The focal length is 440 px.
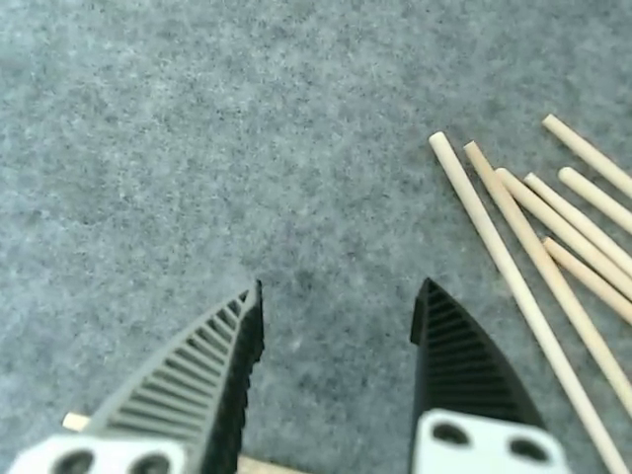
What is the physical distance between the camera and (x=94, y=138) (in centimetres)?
17.0

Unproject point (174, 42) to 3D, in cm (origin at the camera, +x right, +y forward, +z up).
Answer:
(-5.6, 17.6, 7.7)

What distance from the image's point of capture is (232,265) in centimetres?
16.6

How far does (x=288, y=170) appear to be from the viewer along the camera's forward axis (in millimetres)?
172

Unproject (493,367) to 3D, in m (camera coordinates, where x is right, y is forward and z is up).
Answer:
(0.037, 0.093, -0.027)

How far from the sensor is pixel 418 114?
17.7 centimetres

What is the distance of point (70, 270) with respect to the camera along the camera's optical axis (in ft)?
0.54

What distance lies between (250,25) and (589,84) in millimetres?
139

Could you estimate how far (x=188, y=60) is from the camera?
6.91 inches

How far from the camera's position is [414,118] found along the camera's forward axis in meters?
0.18

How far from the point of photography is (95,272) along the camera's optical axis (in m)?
0.16

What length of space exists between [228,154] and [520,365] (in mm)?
135

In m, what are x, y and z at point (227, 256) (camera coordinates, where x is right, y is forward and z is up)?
(-0.033, 0.166, -0.006)

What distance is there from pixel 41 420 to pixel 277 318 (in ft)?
0.29

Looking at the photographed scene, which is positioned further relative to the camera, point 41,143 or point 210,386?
point 41,143

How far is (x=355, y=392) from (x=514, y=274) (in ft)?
0.24

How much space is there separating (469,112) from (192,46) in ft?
0.37

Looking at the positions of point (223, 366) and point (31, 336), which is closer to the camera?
point (223, 366)

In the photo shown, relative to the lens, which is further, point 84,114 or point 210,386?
point 84,114

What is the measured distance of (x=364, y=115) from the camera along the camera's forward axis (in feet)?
0.58

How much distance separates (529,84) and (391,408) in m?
0.14
